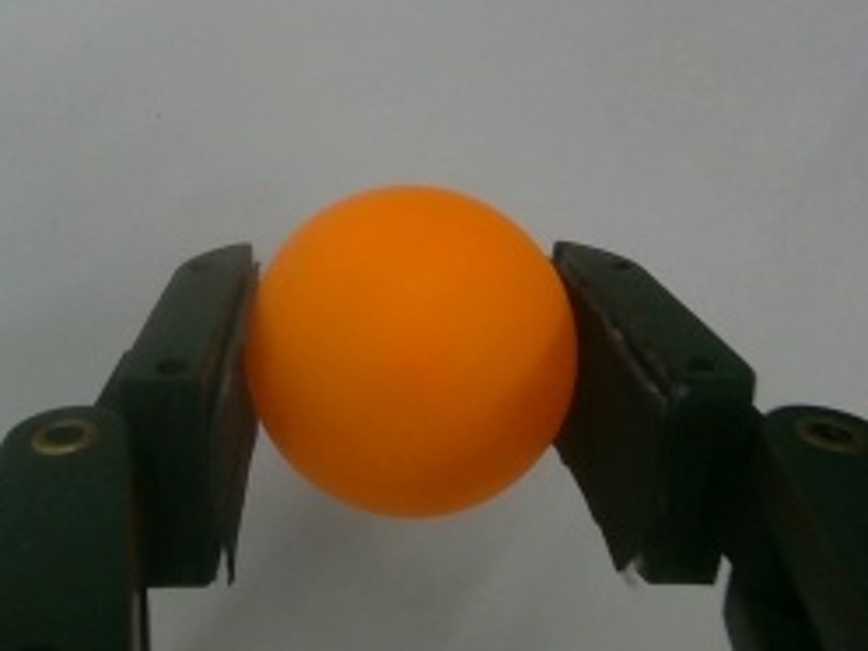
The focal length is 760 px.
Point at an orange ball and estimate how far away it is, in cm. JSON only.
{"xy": [414, 327], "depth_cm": 6.7}
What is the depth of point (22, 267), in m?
0.155
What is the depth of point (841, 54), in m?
0.238
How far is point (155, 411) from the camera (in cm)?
7.0
